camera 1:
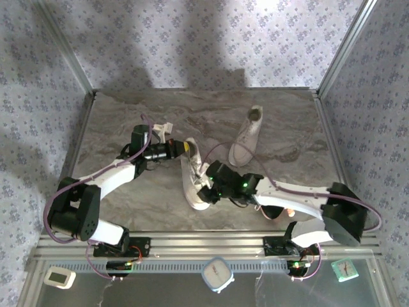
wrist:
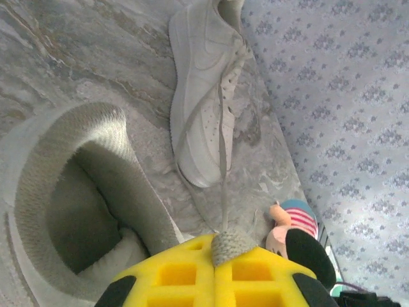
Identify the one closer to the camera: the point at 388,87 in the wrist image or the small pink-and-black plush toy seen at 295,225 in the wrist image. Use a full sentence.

Depth-wise, of the point at 388,87 in the wrist image and the small pink-and-black plush toy seen at 295,225 in the wrist image, the nearer is the small pink-and-black plush toy seen at 295,225 in the wrist image.

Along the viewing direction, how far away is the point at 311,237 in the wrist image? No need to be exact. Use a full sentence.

The point at 311,237 in the wrist image appears at a camera distance of 40 centimeters.

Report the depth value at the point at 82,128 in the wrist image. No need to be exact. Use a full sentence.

The estimated depth of the point at 82,128 in the wrist image from the camera is 10 centimeters.

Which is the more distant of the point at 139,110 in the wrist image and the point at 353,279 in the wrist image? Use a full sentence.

Between the point at 139,110 in the wrist image and the point at 353,279 in the wrist image, the greater distance from the camera belongs to the point at 353,279 in the wrist image.

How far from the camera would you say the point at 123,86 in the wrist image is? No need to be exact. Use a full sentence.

Relative to the camera, the point at 123,86 in the wrist image sits at a depth of 28 centimeters.

